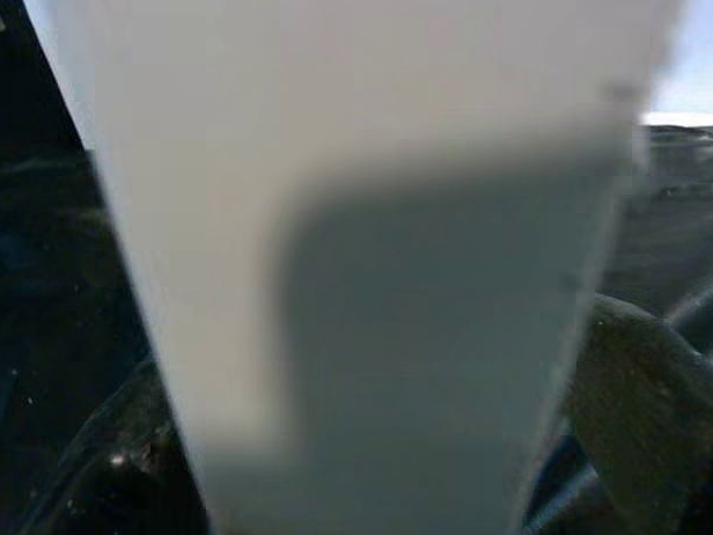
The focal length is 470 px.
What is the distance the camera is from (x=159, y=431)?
0.062 meters

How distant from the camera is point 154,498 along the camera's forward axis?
2.45 inches

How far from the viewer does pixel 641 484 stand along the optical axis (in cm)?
6.6

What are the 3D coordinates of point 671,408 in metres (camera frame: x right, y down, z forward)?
(0.042, 0.019, 0.062)

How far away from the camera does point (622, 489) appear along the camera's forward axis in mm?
69

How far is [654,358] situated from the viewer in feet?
0.220

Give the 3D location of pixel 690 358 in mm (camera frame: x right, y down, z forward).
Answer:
(48, 13, 67)

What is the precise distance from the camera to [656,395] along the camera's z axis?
64mm

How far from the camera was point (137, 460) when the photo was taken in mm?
60

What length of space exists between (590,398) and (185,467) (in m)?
0.062

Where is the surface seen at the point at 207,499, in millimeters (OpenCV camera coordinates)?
(-21, 33, 66)

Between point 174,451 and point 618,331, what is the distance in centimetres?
6.6

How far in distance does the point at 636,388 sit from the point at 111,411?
0.074m

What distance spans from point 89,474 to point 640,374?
0.246ft

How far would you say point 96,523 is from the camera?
5.8cm

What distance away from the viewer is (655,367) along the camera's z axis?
2.60 inches
